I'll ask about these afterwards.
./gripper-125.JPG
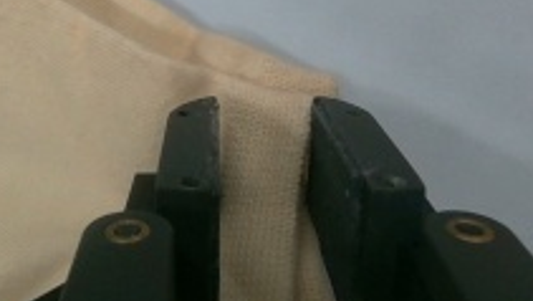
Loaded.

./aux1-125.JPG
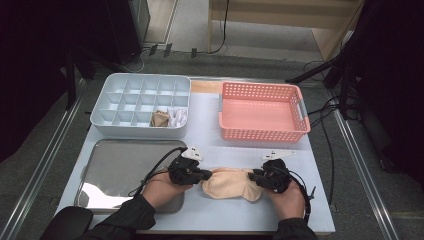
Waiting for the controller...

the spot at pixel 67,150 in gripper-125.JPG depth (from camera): 0.108 metres.
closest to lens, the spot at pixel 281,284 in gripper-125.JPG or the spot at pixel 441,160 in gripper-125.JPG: The spot at pixel 281,284 in gripper-125.JPG.
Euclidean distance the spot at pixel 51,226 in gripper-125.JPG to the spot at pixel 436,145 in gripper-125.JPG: 0.079 metres.
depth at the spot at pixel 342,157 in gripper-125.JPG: 0.083 metres.
